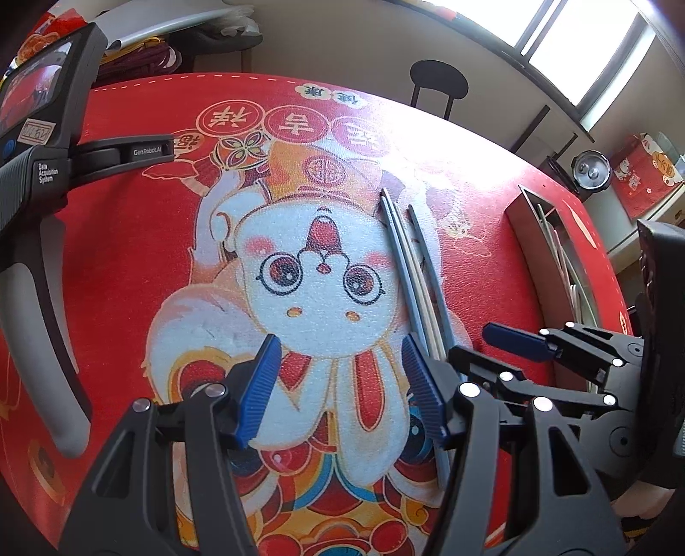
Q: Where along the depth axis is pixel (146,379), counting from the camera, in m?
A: It's 0.109 meters away.
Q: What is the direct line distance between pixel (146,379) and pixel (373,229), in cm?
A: Best guess: 18.9 centimeters.
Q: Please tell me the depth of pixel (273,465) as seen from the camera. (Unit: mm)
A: 110 millimeters or so.
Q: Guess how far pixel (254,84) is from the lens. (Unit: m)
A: The camera is 0.276 meters from pixel (254,84).
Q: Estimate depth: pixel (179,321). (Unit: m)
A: Its depth is about 0.131 meters.
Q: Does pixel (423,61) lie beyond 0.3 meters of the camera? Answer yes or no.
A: Yes.
